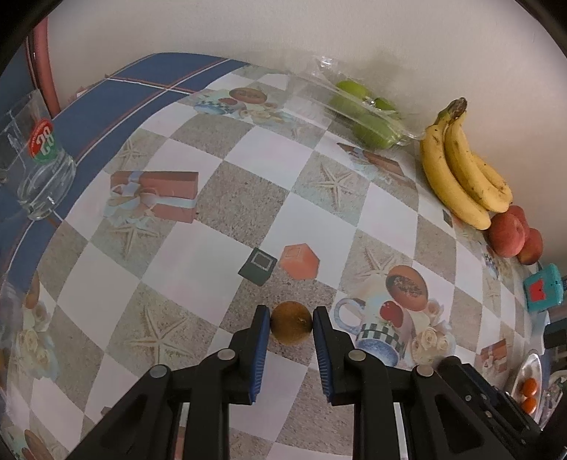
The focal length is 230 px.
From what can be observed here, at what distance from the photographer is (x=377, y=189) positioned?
223 millimetres

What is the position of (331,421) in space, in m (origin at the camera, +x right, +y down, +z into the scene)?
(0.033, 0.135, 0.115)

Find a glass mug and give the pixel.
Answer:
[37,170]

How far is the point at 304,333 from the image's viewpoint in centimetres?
11.4

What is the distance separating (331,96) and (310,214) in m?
0.158

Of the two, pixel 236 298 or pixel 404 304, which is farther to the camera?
pixel 404 304

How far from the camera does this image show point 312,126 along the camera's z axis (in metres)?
0.255

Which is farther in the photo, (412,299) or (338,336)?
(412,299)

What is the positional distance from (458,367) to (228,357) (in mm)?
193

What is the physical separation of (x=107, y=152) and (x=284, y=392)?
28.2 centimetres

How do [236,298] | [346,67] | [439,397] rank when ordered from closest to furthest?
1. [439,397]
2. [236,298]
3. [346,67]

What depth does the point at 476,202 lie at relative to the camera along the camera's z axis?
0.227 meters

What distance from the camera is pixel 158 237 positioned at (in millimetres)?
154

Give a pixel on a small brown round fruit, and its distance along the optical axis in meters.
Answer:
(291,322), 0.114 meters

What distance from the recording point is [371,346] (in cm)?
14.8

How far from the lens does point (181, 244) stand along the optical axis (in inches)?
6.13

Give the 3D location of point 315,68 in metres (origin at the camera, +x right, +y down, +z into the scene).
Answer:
(0.045, -0.243, 0.272)

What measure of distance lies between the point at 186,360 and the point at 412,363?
0.180m

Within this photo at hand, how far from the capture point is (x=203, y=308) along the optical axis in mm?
139
